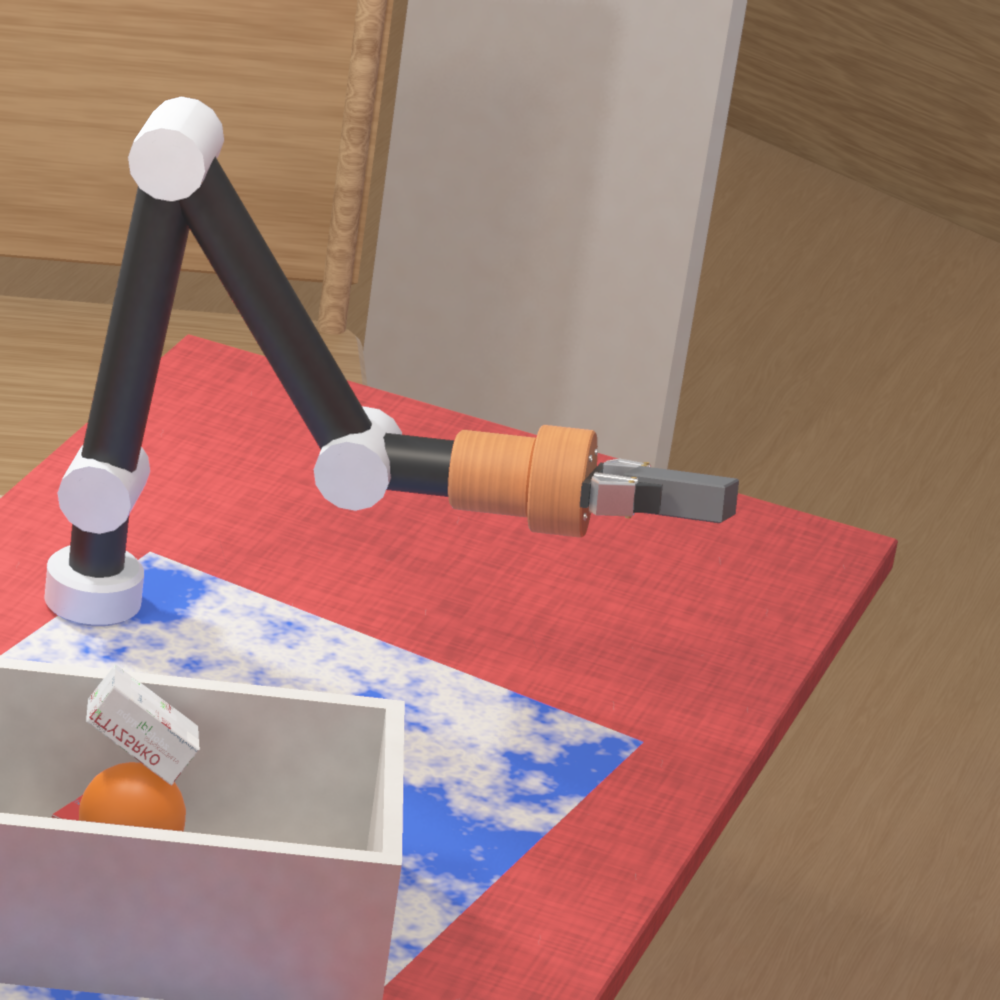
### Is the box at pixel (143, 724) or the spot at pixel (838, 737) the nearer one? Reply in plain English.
The box at pixel (143, 724) is closer.

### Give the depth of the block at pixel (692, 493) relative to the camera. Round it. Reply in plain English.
Depth: 2.8 m.

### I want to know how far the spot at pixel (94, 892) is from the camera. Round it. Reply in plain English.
Roughly 2.5 m from the viewpoint.

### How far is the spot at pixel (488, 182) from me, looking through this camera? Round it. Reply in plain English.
Close to 4.5 m.

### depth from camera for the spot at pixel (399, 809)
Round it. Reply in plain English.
Close to 2.6 m.

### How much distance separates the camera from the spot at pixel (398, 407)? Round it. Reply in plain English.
Maybe 3.3 m.

